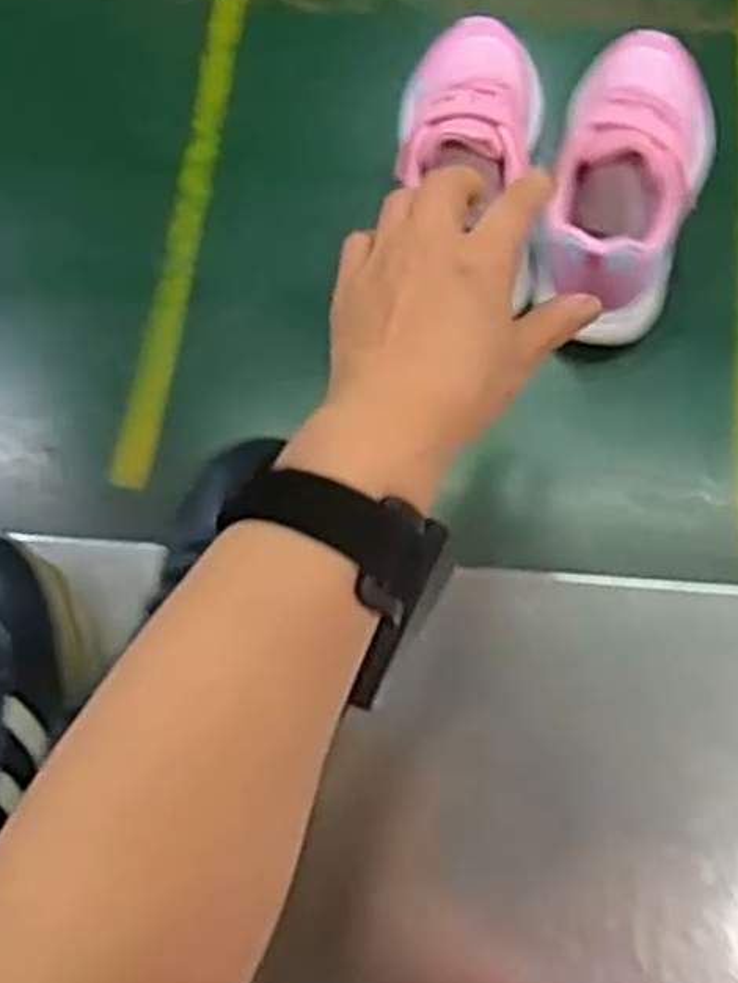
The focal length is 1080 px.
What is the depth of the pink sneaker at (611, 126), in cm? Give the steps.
Edge pixels: (665, 32), (583, 346)
Physical size across the line of sight: about 19.0 cm
Size in pixels = sqrt((665 - 583)^2 + (346 - 32)^2) = 325 px
Depth = focal length * physical size / size in pixels = 1080 * 19.0 / 325 = 63.1 cm
